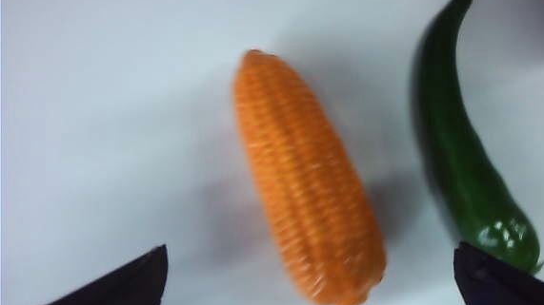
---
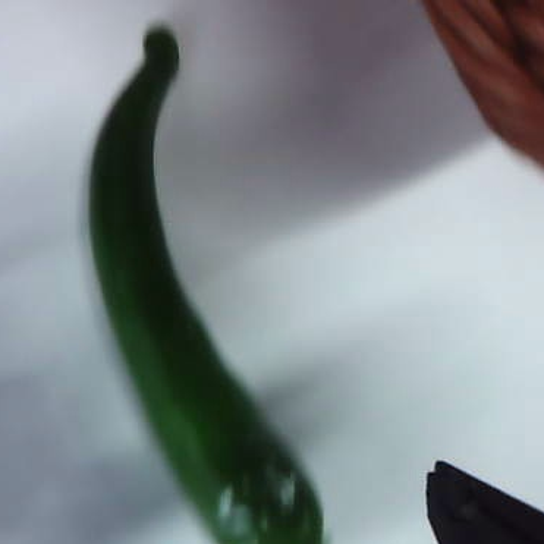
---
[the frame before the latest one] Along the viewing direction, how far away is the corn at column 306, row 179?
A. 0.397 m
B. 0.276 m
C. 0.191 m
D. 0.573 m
C
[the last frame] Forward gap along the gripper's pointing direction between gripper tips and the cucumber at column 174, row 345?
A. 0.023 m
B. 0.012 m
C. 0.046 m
C
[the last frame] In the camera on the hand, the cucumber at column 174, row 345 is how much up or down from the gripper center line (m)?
Up 0.014 m.
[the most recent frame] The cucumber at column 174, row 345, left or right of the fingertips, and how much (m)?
Left 0.008 m.
